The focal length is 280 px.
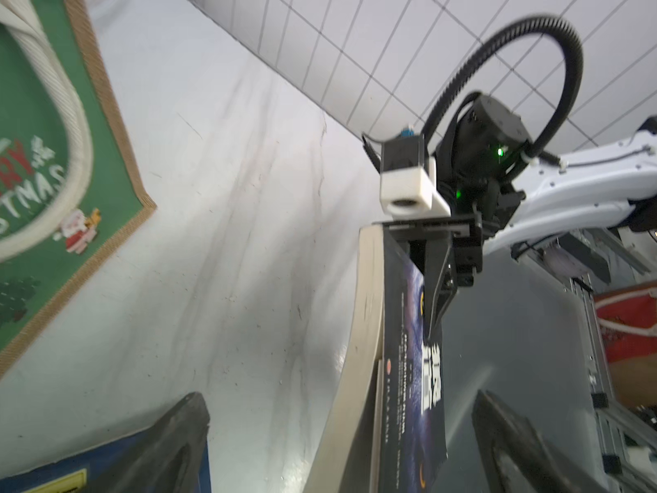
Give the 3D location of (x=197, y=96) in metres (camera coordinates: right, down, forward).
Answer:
(-0.233, -0.250, 0.497)

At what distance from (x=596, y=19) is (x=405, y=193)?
541 millimetres

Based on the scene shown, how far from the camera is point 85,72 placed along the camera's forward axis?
207mm

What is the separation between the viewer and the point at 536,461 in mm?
64

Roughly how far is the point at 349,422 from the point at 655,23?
0.69 m

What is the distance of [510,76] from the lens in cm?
51.9

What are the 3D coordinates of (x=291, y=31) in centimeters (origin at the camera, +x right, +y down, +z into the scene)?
(-8.3, -45.7, 63.1)

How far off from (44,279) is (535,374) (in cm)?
74.7

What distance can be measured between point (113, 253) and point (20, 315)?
93 millimetres

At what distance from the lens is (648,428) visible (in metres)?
0.54

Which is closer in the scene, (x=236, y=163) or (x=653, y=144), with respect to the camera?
(x=653, y=144)

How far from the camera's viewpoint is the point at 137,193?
13.23 inches

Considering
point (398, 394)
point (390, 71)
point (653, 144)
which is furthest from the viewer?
point (390, 71)

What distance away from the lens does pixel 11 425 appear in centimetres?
23.6

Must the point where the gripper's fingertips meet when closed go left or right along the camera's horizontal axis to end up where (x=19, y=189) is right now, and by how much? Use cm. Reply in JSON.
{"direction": "left", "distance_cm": 22.0}

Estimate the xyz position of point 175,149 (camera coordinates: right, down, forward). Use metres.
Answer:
(-0.233, -0.138, 0.427)

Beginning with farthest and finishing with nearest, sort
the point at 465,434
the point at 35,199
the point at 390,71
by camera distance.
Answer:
the point at 390,71
the point at 465,434
the point at 35,199

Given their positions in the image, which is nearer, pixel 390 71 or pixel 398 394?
pixel 398 394

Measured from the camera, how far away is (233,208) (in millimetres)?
424

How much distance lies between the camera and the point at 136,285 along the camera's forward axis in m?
0.32

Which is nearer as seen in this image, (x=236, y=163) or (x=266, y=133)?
(x=236, y=163)

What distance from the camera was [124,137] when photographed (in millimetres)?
276

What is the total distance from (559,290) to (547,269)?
5.9 centimetres

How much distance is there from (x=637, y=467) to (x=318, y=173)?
781mm

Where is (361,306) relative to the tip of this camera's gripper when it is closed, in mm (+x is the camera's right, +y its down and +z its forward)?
(16, -22, 49)

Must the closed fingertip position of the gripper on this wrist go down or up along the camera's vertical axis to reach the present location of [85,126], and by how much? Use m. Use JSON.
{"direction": "up", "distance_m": 0.130}

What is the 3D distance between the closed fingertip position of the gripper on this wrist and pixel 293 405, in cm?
27.3
